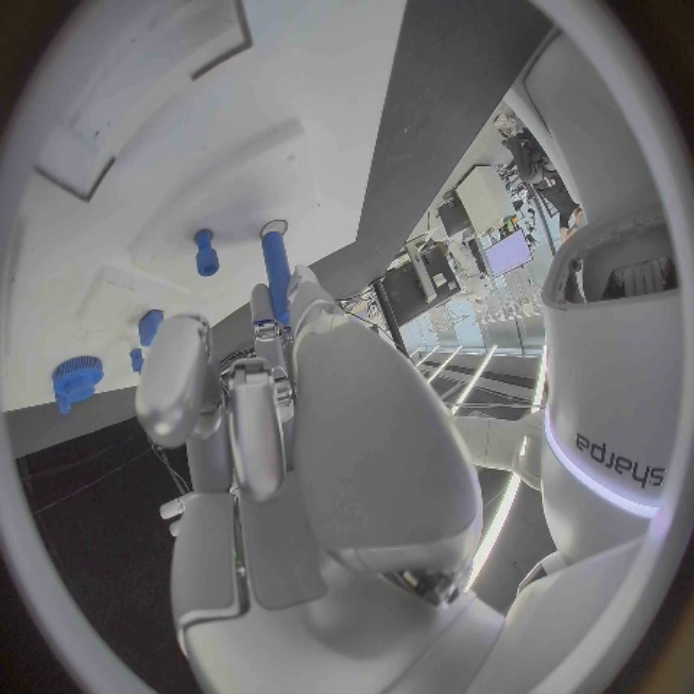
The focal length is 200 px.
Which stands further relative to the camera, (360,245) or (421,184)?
(360,245)

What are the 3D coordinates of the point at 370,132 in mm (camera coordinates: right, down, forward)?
(20, -107, 93)

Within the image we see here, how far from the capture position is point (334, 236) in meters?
0.200

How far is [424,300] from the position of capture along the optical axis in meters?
1.297

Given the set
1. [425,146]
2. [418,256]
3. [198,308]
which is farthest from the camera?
[418,256]

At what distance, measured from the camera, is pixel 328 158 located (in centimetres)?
9.9

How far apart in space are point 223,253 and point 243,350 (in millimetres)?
409

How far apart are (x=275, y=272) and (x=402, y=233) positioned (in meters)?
0.264

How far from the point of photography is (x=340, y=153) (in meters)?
0.100

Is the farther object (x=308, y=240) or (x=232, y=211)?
(x=308, y=240)

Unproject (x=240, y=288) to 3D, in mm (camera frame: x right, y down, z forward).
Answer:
(-103, -49, 185)

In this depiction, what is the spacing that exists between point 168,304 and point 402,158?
0.721 feet

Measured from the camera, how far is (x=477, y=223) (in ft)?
5.896

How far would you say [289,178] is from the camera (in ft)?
0.321

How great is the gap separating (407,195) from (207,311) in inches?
9.85

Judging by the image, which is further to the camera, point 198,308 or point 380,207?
point 380,207

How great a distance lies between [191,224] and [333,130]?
8.8 cm

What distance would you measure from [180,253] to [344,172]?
11.8 centimetres

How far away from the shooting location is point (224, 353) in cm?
41.0

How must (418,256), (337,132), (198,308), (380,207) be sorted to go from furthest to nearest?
1. (418,256)
2. (380,207)
3. (198,308)
4. (337,132)

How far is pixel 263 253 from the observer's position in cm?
12.7

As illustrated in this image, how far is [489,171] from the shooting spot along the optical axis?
56.04 inches

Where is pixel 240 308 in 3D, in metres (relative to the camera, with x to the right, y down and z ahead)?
(-0.132, -0.041, 0.240)
